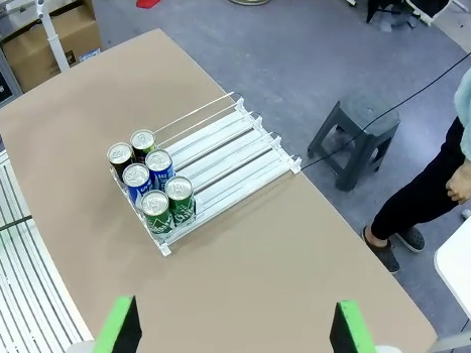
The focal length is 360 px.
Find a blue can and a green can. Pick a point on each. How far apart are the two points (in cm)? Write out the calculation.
Blue can: pixel (159, 161), depth ~ 68.7 cm
Green can: pixel (154, 205), depth ~ 64.8 cm
Gap in the image plane ~ 8.4 cm
Depth gap = 68.7 - 64.8 = 3.9 cm
Straight-line distance = sqrt(gap in the image plane**2 + depth gap**2) = sqrt(8.4**2 + 3.9**2) = 9.3 cm
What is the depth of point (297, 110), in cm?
208.8
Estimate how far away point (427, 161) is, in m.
1.986
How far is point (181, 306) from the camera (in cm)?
70.8
